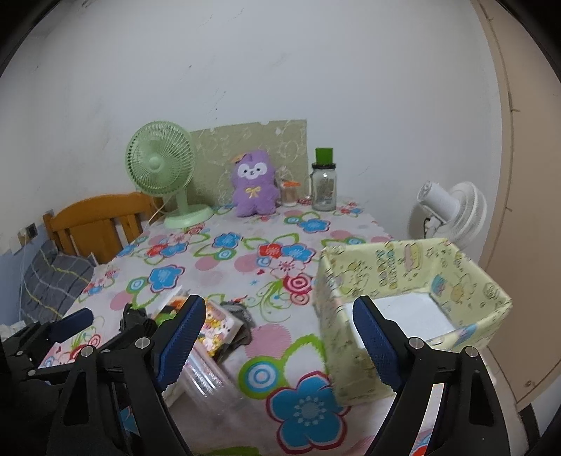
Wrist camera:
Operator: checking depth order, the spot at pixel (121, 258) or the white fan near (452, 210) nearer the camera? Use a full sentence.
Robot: Comparing the spot at pixel (121, 258) and the white fan near (452, 210), the smaller distance from the camera belongs to the spot at pixel (121, 258).
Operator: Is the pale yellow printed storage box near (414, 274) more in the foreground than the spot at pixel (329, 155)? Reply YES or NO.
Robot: YES
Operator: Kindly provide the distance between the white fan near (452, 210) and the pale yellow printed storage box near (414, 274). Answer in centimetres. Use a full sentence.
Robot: A straight line from the white fan near (452, 210) to the pale yellow printed storage box near (414, 274) would be 53.5 cm long.
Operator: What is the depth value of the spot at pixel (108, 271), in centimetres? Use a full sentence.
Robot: The camera is separated from the spot at pixel (108, 271) by 39.5 cm.
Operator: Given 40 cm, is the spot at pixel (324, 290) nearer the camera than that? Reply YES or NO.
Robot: YES
